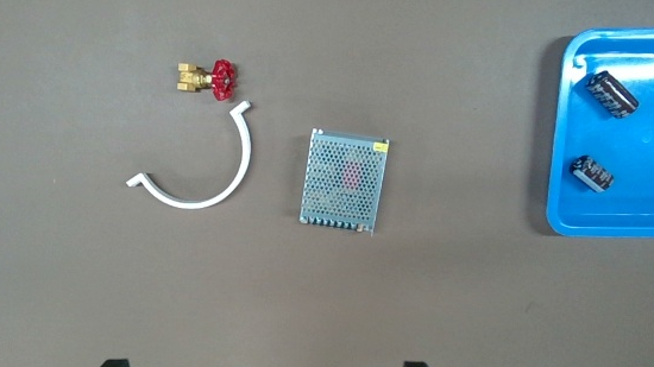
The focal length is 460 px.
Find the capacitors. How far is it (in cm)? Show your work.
Position in the image: (612, 93)
Opposite edges: (593, 76), (631, 113)
Size in pixels = sqrt((631 - 593)^2 + (113 - 76)^2) = 53 px
Real size ≈ 6.9 cm
Distance from the camera = focal length * real size / size in pixels = 460 * 6.9 / 53 = 59.9 cm
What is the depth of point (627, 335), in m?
0.67
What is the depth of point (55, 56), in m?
0.62
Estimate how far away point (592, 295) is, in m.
0.66
